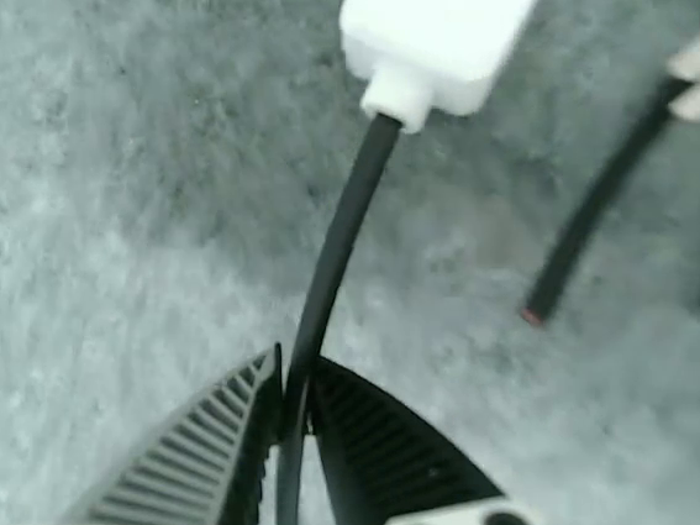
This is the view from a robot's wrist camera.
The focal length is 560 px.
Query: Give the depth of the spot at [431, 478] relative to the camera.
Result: About 87 mm.
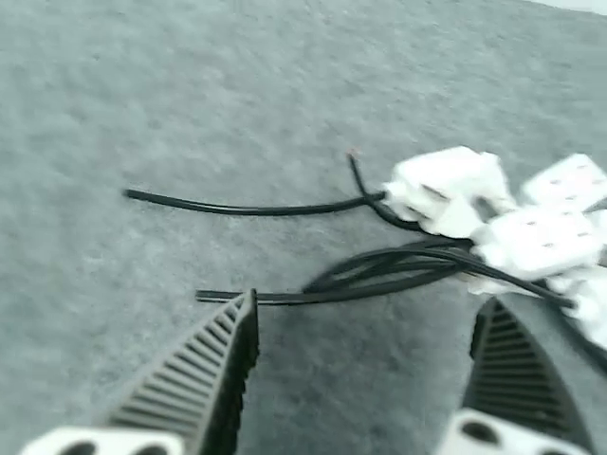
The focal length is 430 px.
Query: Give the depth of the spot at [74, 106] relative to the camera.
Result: About 199 mm.
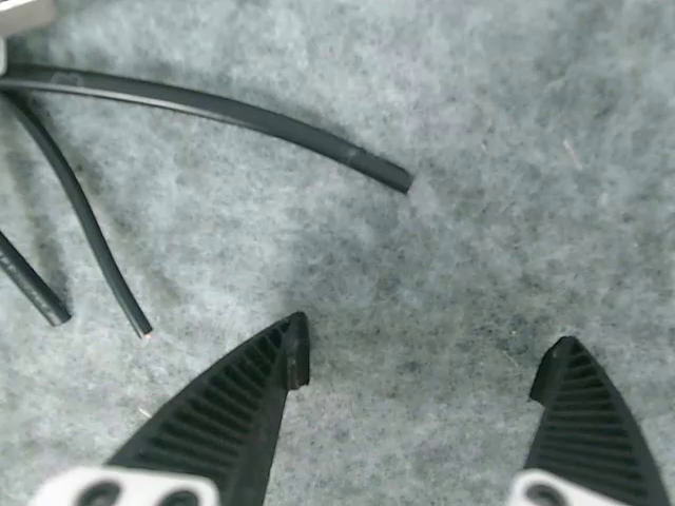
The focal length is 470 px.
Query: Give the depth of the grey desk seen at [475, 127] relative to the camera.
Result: About 111 mm.
